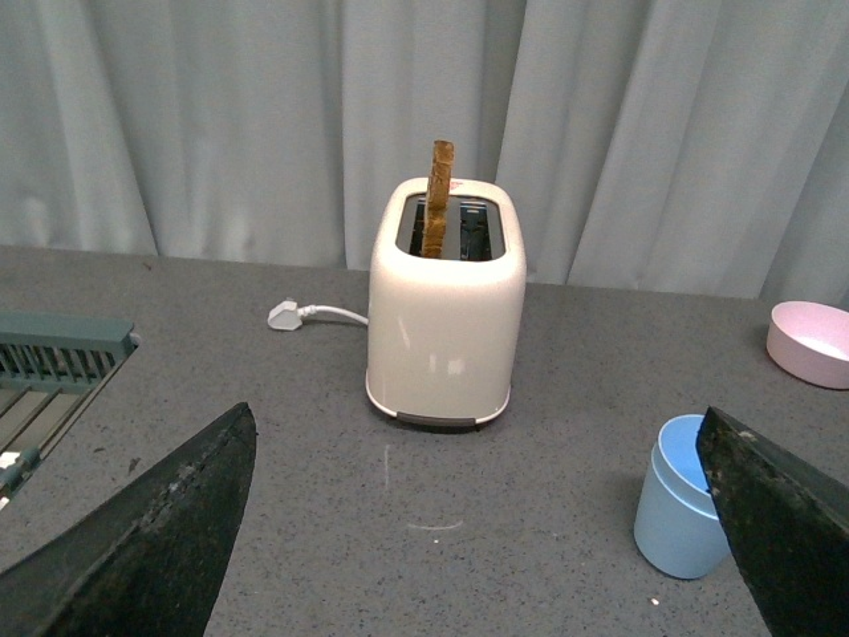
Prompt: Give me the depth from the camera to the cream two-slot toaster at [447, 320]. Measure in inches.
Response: About 16.6 inches.

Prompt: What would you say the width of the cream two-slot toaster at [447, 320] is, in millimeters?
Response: roughly 125 millimeters

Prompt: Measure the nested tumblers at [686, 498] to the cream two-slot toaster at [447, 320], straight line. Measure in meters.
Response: Close to 0.207 meters.

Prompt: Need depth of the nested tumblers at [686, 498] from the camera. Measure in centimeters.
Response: I'd say 34.3 centimeters.

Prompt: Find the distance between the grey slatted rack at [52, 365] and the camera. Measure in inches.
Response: It's roughly 23.9 inches from the lens.

